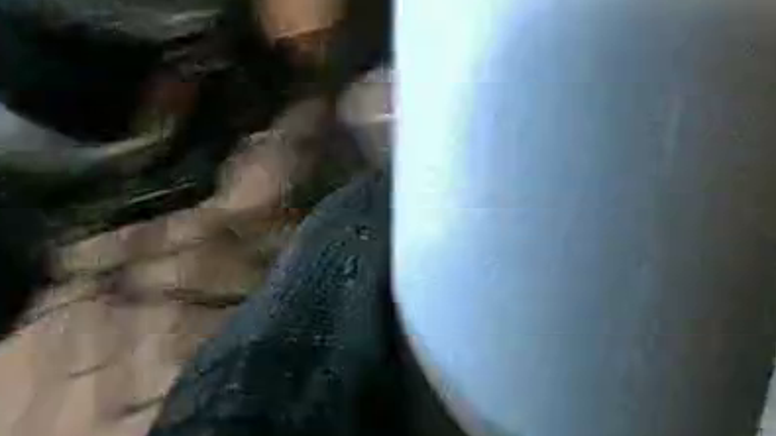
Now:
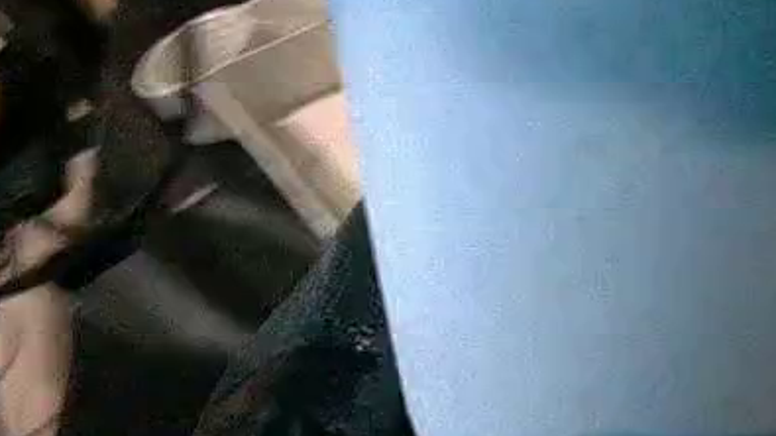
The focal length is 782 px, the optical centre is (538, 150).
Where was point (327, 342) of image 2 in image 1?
on the gripper
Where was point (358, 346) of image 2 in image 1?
on the gripper
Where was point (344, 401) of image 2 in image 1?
on the gripper
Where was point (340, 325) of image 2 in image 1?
on the gripper
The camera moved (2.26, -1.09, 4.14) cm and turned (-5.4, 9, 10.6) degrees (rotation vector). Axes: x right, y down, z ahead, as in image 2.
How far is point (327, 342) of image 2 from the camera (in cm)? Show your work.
Same point in image 1: it moves with the camera, so can't triangulate
Estimated depth ≈ 6.8 cm
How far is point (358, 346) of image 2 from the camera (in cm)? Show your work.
Same point in image 1: it moves with the camera, so can't triangulate
Estimated depth ≈ 6.9 cm
